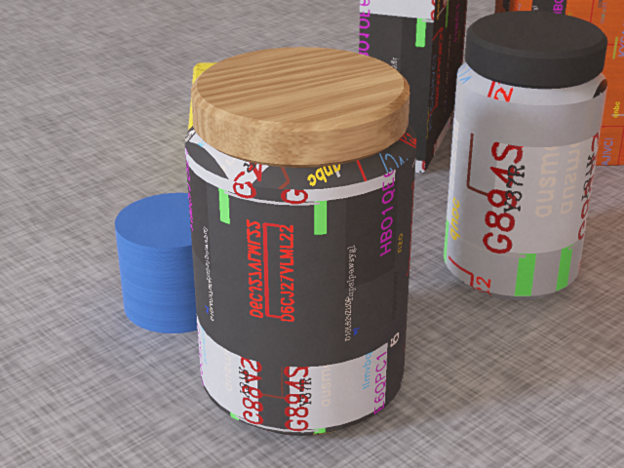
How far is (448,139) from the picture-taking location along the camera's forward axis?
58.8 cm

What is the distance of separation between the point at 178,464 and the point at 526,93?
0.191m

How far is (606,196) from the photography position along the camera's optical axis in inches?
20.72

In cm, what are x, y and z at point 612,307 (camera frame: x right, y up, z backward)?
(13.0, -3.2, -43.6)

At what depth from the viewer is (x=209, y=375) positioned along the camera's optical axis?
36.7 centimetres

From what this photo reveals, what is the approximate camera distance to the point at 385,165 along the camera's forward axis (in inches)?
12.56

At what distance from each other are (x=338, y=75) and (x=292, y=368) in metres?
0.100

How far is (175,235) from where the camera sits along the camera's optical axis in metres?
0.408

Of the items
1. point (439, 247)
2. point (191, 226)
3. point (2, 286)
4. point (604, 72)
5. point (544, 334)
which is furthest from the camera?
point (604, 72)

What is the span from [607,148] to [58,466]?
34.6cm

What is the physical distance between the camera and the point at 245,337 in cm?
34.1

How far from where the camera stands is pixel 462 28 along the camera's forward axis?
0.591 m

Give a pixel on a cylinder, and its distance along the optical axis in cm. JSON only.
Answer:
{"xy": [157, 263], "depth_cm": 40.3}

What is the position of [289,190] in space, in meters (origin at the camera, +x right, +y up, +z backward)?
(-0.007, 0.013, -0.308)

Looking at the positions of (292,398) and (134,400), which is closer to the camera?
(292,398)

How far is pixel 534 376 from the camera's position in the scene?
39.4 cm

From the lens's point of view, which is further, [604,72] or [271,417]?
[604,72]

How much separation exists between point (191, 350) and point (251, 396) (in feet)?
0.208
